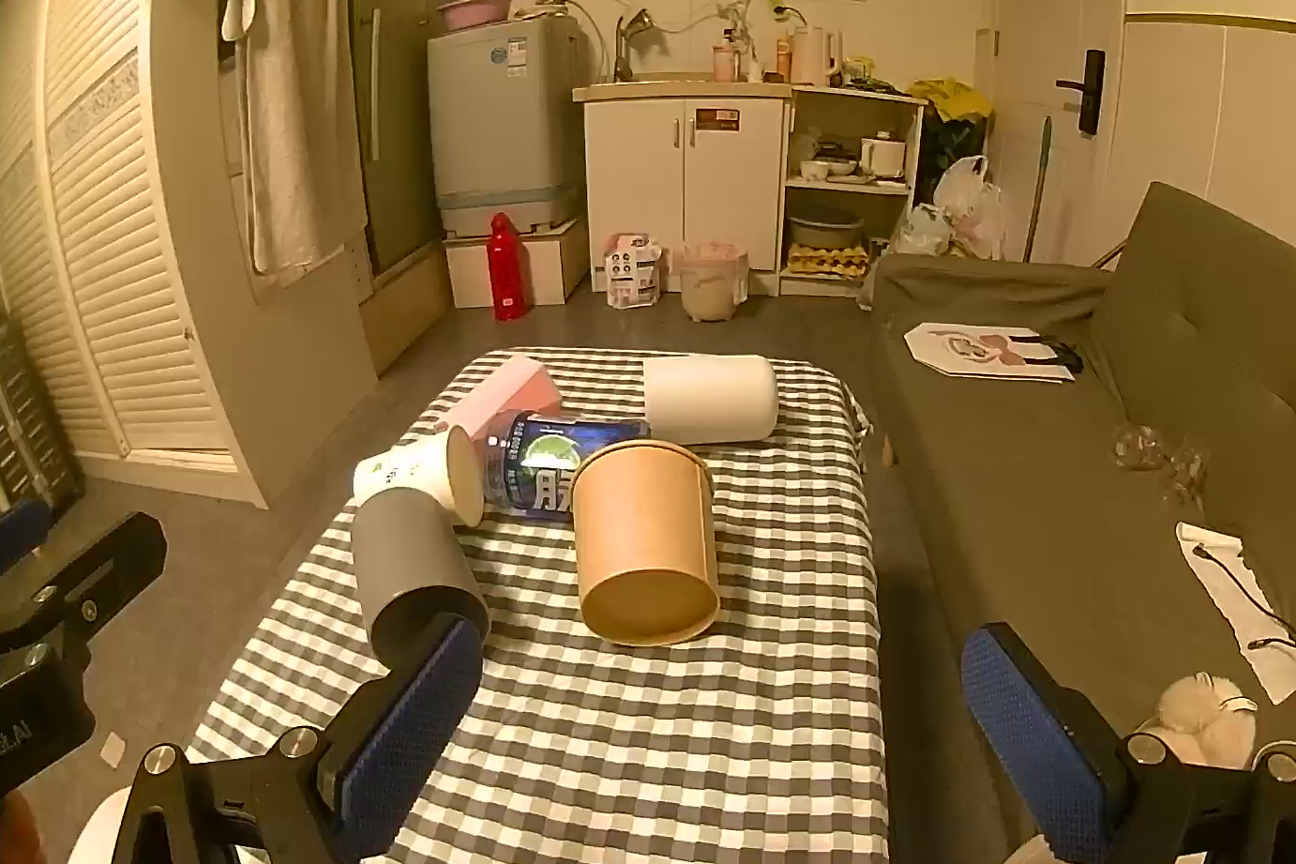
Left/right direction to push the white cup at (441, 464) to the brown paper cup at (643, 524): right.
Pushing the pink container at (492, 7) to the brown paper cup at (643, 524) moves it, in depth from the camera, closer
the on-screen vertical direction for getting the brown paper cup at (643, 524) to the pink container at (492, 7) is up
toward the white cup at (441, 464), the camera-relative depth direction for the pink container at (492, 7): closer
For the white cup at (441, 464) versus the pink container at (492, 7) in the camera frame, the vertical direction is down.
